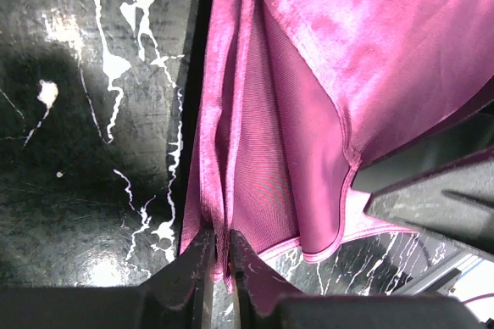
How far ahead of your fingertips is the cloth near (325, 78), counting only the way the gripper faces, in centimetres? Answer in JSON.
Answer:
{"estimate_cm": 5.7}
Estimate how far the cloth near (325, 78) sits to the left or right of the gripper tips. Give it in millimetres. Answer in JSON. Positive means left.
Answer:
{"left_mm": -46}
